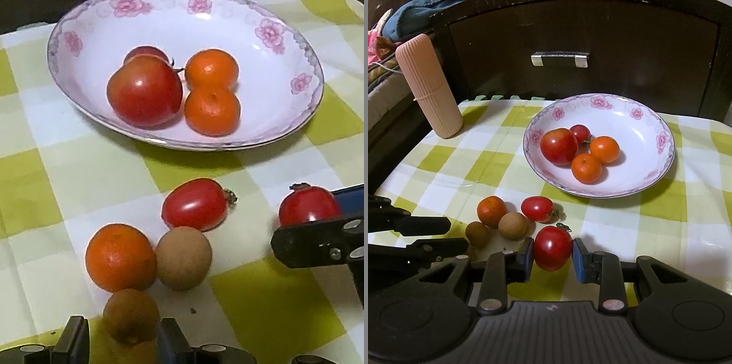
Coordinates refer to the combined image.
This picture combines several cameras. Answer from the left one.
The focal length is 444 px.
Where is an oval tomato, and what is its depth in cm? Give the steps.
Location: (195, 203)
Edges: (164, 200), (229, 207)
Span in the image = sqrt((229 - 164)^2 + (207 - 200)^2) = 65 px
Actual span ≈ 3.4 cm
Distance from the camera = focal length * actual span / span in the image = 444 * 3.4 / 65 = 23.2 cm
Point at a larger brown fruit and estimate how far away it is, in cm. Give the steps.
Location: (183, 258)
Edges: (182, 227), (186, 290)
Span in the image = sqrt((186 - 182)^2 + (290 - 227)^2) = 63 px
Actual span ≈ 3.0 cm
Distance from the camera = focal length * actual span / span in the image = 444 * 3.0 / 63 = 21.1 cm
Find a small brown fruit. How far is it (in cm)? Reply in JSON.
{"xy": [132, 314], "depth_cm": 18.7}
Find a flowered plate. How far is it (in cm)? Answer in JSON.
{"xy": [68, 29], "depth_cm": 28.8}
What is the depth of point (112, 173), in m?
0.255
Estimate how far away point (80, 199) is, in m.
0.244
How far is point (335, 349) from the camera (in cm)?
19.8
